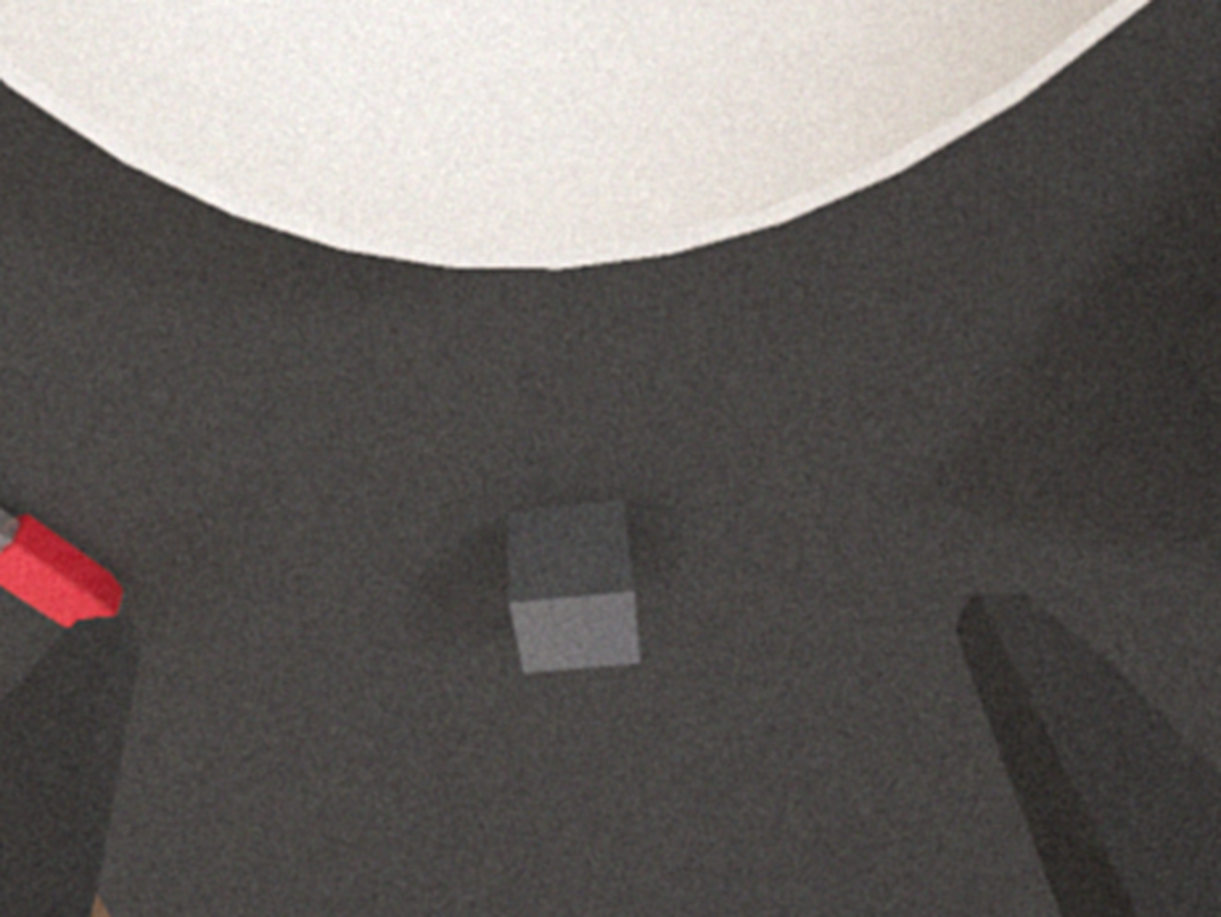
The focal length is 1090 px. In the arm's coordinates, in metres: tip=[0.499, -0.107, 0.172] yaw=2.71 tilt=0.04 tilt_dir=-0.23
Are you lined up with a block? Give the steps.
Block: at (572, 587)
Where the gripper would land: (525, 194)
Error right in the image ≈ 0.015 m
Error up in the image ≈ -0.110 m
Image right, in the arm's axes = (cos(yaw), sin(yaw)) = (cos(2.71), sin(2.71)) = (-0.908, 0.418)
Image up, in the arm's axes = (-sin(yaw), cos(yaw)) = (-0.418, -0.908)
Move = error right · image right + error up · image up = 0.015 · (-0.908, 0.418) + (-0.110) · (-0.418, -0.908) = (0.032, 0.106) m
Goal = tip + move = (0.499, -0.107) + (0.032, 0.106) = (0.531, -0.001) m
Distance to move = √(0.032² + 0.106²) = 0.111 m
Lined up (within 0.02 m)? 0.111 ≥ 0.02, so no
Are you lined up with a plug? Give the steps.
Plug: at (30, 558)
Where the gripper would land: (525, 194)
Error right in the image ≈ -0.118 m
Error up in the image ≈ -0.116 m
Image right, in the arm's axes = (cos(yaw), sin(yaw)) = (cos(2.71), sin(2.71)) = (-0.908, 0.418)
Image up, in the arm's axes = (-sin(yaw), cos(yaw)) = (-0.418, -0.908)
Move = error right · image right + error up · image up = -0.118 · (-0.908, 0.418) + (-0.116) · (-0.418, -0.908) = (0.156, 0.056) m
Goal = tip + move = (0.499, -0.107) + (0.156, 0.056) = (0.655, -0.051) m
Distance to move = √(0.156² + 0.056²) = 0.166 m
Lined up (within 0.02 m)? 0.166 ≥ 0.02, so no
